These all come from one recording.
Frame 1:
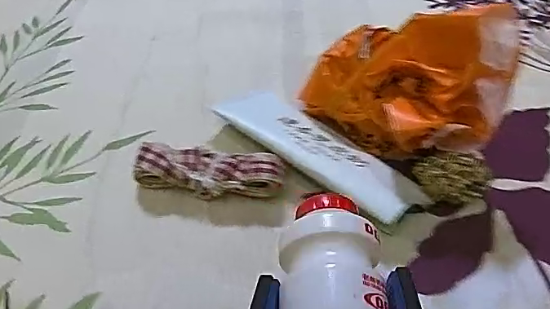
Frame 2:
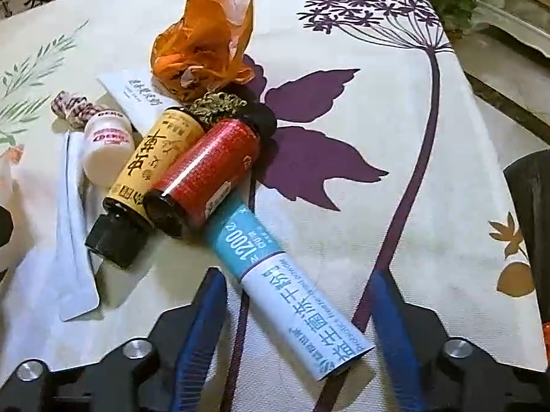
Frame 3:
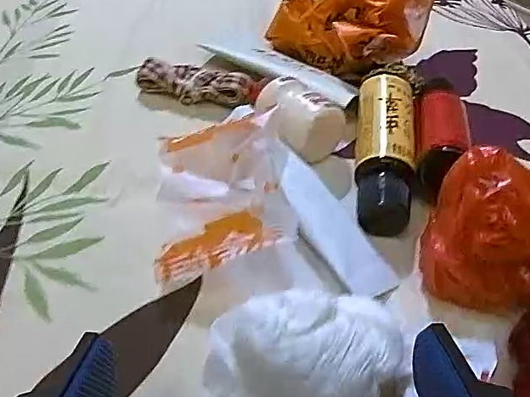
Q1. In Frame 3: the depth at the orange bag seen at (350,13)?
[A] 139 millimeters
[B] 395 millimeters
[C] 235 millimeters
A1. C

